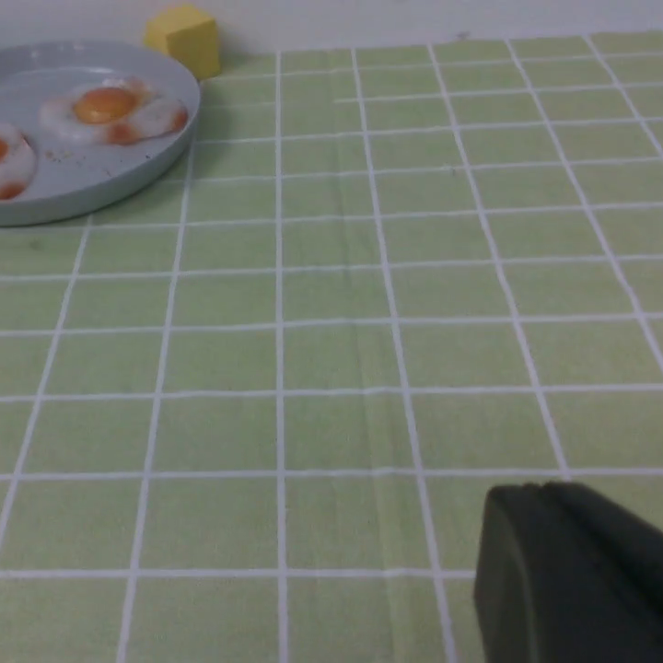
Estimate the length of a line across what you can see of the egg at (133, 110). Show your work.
Physical size ≈ 9.1 cm
Edges: (38, 115), (185, 108)
Apparent size = sqrt((185 - 38)^2 + (115 - 108)^2) = 147 px
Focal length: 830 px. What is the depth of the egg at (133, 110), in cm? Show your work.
Distance from the camera = focal length * physical size / apparent size = 830 * 9.1 / 147 = 51.4 cm
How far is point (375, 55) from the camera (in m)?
0.546
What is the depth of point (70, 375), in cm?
34.7
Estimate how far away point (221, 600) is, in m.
0.265
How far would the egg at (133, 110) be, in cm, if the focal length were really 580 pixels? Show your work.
Distance from the camera = focal length * physical size / apparent size = 580 * 9.1 / 147 = 35.9 cm
